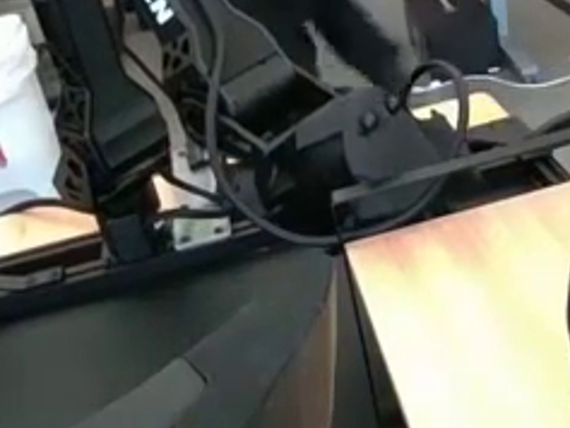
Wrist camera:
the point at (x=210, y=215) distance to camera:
71.1 cm.
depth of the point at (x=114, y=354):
63.0 cm.
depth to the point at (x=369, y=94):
45.3 cm.
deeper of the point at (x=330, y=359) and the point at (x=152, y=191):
The point at (x=152, y=191).
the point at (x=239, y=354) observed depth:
7.7 cm.
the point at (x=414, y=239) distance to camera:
41.9 cm.
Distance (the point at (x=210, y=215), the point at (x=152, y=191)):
5.6 cm.
